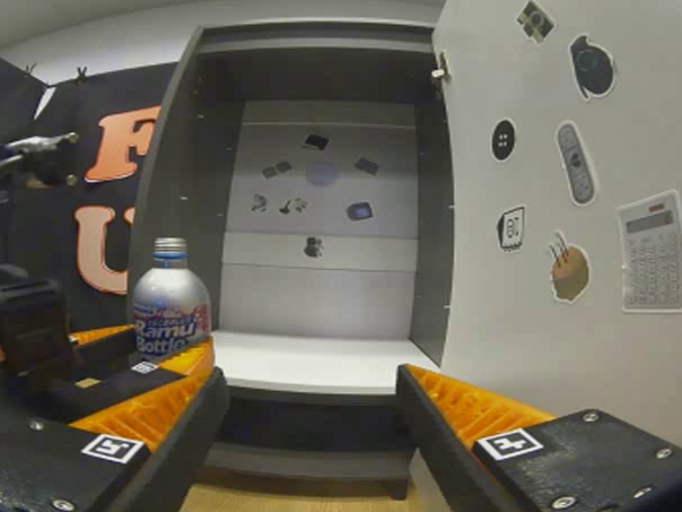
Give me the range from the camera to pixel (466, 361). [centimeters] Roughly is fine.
It's about 35 cm away.

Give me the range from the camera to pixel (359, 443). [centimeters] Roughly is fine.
It's about 59 cm away.

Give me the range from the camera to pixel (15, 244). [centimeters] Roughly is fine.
It's about 83 cm away.

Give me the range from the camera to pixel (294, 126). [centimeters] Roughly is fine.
It's about 74 cm away.

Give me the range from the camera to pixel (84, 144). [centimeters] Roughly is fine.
It's about 89 cm away.

